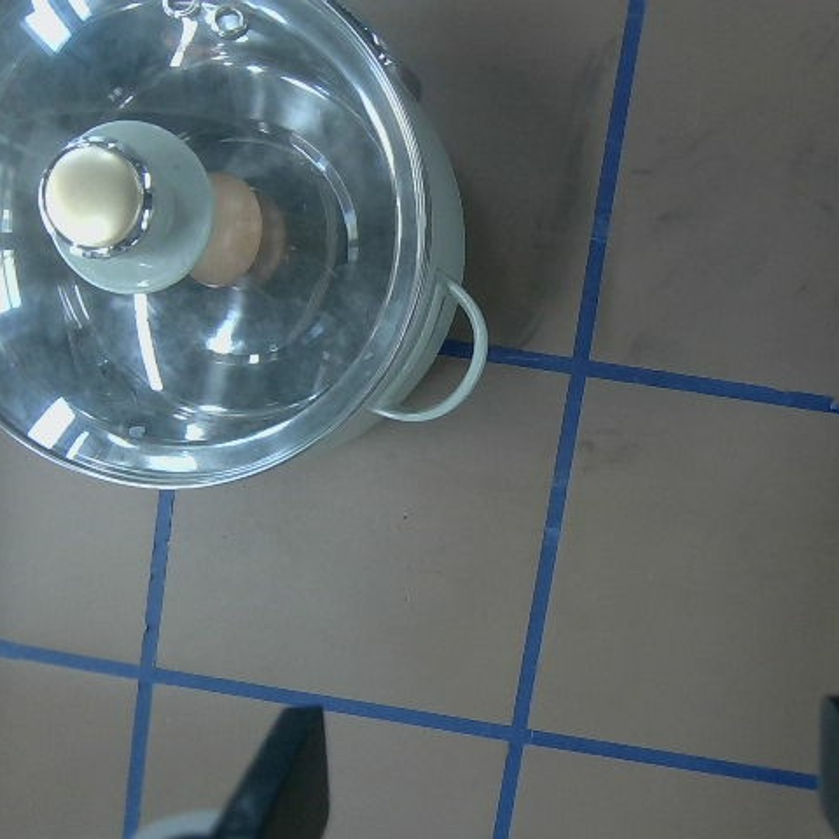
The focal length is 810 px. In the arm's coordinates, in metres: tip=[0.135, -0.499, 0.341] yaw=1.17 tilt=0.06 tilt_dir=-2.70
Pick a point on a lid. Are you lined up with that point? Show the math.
Lid: at (135, 140)
Spot straight below the gripper: (553, 485)
Offset right in the image ≈ -0.160 m
Offset up in the image ≈ 0.162 m
Image right, in the arm's axes = (cos(yaw), sin(yaw)) = (cos(1.17), sin(1.17)) = (0.390, 0.921)
Image up, in the arm's axes = (-sin(yaw), cos(yaw)) = (-0.921, 0.390)
Move = offset right × image right + offset up × image up = -0.160 × (0.390, 0.921) + 0.162 × (-0.921, 0.390) = (-0.212, -0.084) m
Target = tip + move = (0.135, -0.499) + (-0.212, -0.084) = (-0.077, -0.583) m
Length of the move = √((-0.212)² + (-0.084)²) = 0.228 m
Lined up (within 0.02 m)? 0.228 ≥ 0.02, so no
